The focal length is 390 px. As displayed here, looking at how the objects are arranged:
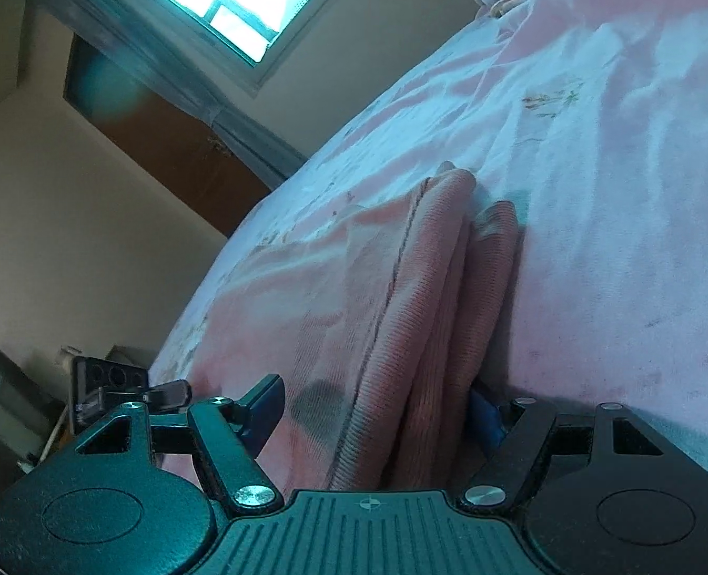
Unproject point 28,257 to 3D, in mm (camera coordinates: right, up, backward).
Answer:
(-2113, 192, -1899)

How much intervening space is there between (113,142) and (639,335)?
3205 millimetres

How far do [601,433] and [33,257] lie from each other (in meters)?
2.83

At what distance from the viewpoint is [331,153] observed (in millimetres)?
808

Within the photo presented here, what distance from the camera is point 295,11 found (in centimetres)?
151.6

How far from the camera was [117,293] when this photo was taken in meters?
2.25

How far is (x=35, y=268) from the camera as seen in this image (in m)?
1.92

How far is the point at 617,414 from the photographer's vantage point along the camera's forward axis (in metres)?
0.07

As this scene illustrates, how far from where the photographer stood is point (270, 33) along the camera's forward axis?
164.1cm

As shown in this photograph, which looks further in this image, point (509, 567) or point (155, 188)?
point (155, 188)

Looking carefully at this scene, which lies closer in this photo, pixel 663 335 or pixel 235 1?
pixel 663 335

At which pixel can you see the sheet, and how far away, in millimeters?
(634, 188), 113 millimeters

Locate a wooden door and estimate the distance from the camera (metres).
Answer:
(171, 151), 2.323 metres

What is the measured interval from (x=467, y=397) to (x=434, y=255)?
4.7cm

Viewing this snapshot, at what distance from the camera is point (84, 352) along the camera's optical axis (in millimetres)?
1996

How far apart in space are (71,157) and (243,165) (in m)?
1.46

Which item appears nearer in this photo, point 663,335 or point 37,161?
point 663,335

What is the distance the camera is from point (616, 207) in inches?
4.60

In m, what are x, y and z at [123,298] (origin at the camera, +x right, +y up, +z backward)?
(-1.506, -0.073, -2.271)
